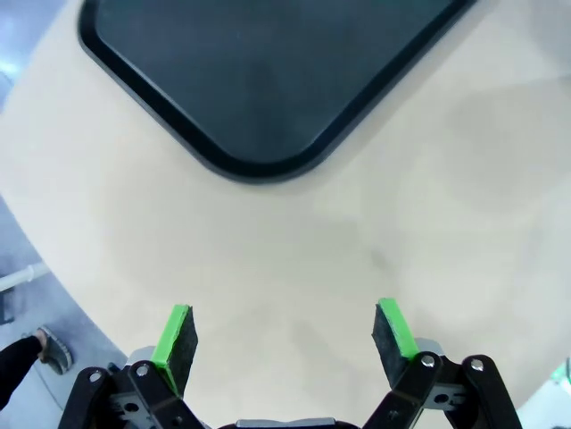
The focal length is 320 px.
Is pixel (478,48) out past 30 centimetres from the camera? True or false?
false
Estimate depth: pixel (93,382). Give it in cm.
8.0 centimetres
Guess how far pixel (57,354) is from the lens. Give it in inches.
50.4 inches
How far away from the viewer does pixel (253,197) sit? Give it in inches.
8.6 inches
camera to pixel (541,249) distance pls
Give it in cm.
19.9 centimetres
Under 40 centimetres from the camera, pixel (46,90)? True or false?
true
